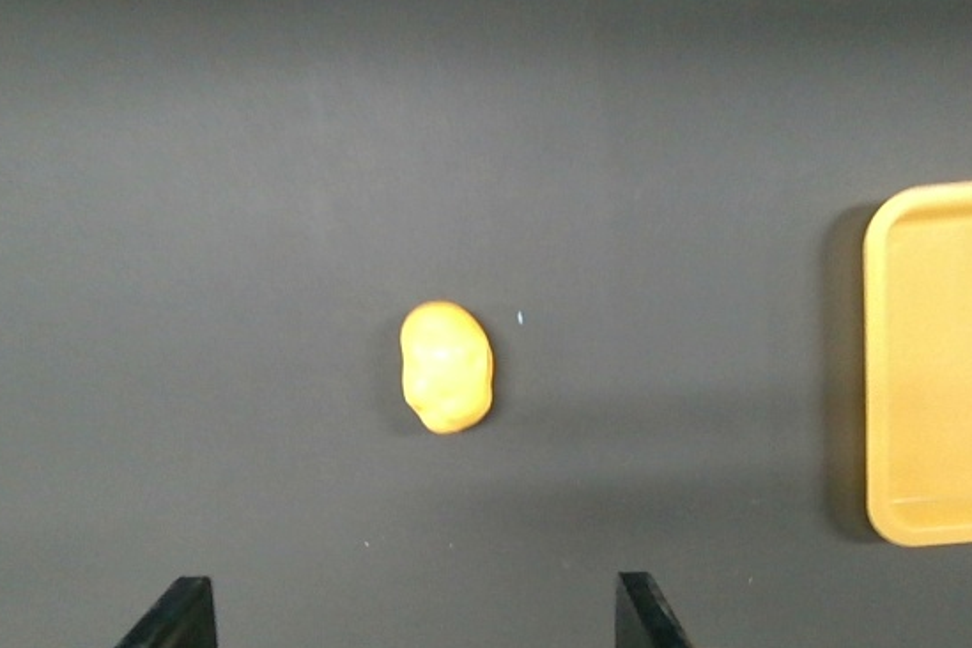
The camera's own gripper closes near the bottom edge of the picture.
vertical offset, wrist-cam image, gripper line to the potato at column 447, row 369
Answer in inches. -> up by 1.1 inches
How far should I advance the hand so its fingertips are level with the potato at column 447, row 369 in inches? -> approx. 12.6 inches
